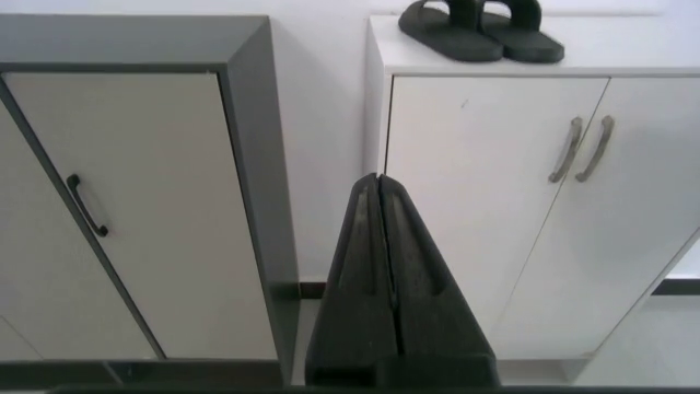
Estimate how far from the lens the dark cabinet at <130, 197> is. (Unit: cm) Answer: That's 42.5 cm.
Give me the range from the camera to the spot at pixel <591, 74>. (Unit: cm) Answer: Roughly 33.7 cm from the viewpoint.
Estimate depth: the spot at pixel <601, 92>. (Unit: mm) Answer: Roughly 346 mm from the viewpoint.
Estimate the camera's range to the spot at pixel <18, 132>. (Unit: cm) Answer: Roughly 37.1 cm.
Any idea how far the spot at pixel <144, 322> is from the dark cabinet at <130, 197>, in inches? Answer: The distance is about 10.2 in.
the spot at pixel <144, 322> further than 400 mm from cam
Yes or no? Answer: yes
